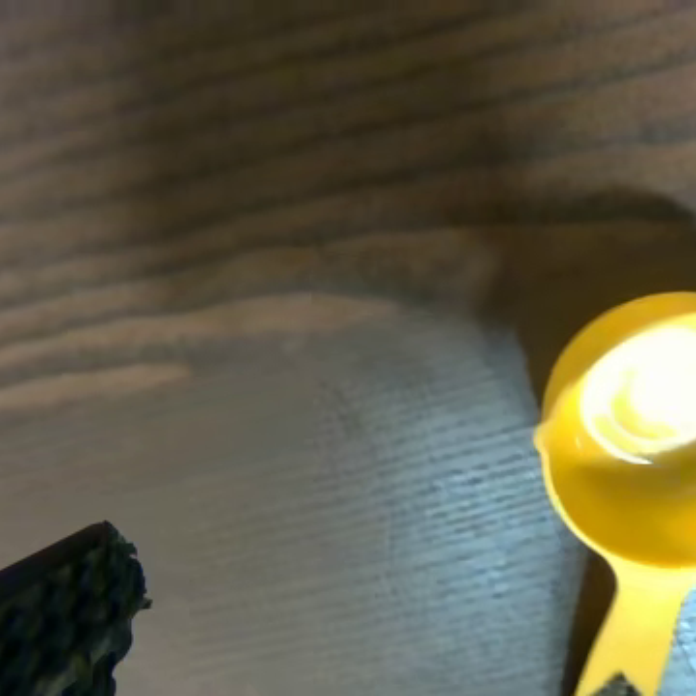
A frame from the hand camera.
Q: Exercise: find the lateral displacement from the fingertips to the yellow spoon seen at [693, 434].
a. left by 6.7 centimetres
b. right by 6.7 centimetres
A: b. right by 6.7 centimetres
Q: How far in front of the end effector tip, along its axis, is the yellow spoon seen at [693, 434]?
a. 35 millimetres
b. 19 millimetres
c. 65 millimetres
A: c. 65 millimetres
